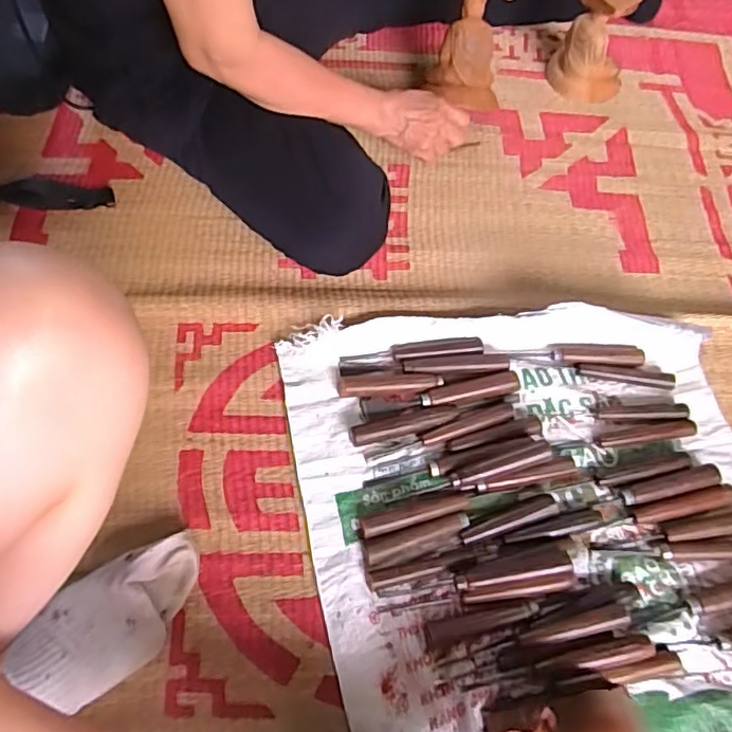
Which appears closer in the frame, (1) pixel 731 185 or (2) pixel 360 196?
(2) pixel 360 196

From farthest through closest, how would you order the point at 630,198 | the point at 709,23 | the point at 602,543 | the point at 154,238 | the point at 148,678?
the point at 709,23
the point at 630,198
the point at 154,238
the point at 602,543
the point at 148,678

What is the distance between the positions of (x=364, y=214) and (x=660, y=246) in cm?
42.6

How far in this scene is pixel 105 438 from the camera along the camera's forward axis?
30.8cm

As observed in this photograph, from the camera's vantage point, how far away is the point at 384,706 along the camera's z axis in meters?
0.564

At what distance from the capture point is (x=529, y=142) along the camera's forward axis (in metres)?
0.893

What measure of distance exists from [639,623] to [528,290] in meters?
0.375

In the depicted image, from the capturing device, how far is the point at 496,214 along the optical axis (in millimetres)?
831

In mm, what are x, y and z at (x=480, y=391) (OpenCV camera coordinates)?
(126, 26, 693)

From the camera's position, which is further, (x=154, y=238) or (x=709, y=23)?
(x=709, y=23)

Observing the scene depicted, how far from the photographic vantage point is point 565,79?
922 mm

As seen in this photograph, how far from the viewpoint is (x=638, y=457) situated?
68.4 centimetres

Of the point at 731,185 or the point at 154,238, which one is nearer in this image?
the point at 154,238

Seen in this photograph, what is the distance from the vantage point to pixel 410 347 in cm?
71.2

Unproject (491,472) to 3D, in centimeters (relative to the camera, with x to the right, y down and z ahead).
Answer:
(12.5, 10.5, 63.9)

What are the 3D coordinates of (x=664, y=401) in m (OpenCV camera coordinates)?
(0.337, 0.037, 0.719)

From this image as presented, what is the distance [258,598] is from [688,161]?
2.756ft

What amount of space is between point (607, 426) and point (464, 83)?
1.587ft

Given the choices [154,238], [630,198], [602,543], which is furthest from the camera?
[630,198]

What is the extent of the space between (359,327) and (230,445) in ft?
0.635

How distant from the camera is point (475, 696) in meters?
0.570

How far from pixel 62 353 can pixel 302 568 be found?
0.395 m

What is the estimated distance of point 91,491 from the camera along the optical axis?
324 millimetres
